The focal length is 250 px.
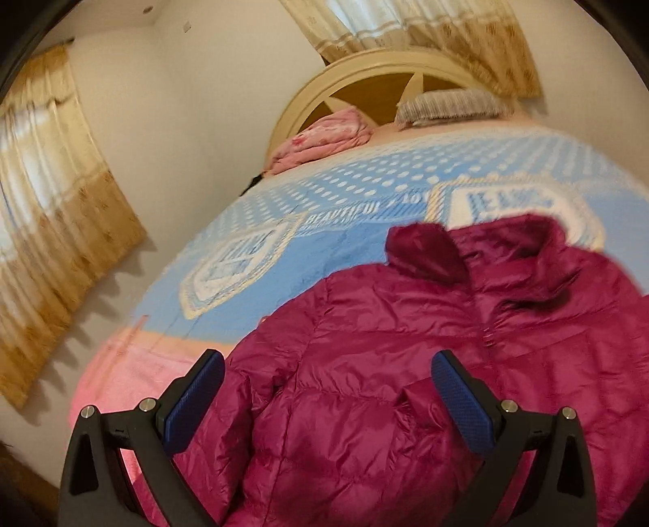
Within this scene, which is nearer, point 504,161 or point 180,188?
point 504,161

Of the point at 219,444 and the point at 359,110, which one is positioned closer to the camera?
the point at 219,444

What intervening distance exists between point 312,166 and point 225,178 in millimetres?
1337

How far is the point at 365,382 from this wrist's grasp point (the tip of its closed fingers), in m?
0.079

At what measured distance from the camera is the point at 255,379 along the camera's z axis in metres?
0.208

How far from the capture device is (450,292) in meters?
0.221

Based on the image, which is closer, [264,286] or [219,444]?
[219,444]

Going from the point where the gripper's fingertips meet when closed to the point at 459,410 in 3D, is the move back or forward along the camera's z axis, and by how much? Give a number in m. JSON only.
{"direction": "back", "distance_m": 0.056}

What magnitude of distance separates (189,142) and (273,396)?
2.183 metres

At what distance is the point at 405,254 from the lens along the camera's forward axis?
25.3 centimetres

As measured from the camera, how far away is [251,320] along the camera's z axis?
0.349m

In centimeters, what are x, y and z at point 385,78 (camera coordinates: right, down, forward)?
(35.8, -122.4, 112.5)

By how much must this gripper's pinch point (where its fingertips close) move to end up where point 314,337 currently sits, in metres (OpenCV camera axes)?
(-0.011, 0.021, 0.105)

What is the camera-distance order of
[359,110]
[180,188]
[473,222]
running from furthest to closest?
1. [180,188]
2. [359,110]
3. [473,222]

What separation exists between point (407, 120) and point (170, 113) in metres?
1.820

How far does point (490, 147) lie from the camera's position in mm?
549

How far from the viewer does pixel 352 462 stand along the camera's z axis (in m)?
0.139

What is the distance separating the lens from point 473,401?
6.6 cm

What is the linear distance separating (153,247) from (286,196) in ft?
3.951

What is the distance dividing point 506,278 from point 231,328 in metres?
0.365

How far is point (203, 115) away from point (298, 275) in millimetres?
2109

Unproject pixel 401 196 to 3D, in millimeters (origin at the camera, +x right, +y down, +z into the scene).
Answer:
(153, -169, 476)

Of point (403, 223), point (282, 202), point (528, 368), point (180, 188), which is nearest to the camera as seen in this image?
point (528, 368)

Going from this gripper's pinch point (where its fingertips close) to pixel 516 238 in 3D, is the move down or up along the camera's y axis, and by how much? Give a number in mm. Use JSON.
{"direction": "up", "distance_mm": 80}

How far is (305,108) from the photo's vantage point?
1402mm

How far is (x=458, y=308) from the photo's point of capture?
209 millimetres

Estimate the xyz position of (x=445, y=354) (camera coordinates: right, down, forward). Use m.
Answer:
(0.051, 0.032, 0.095)
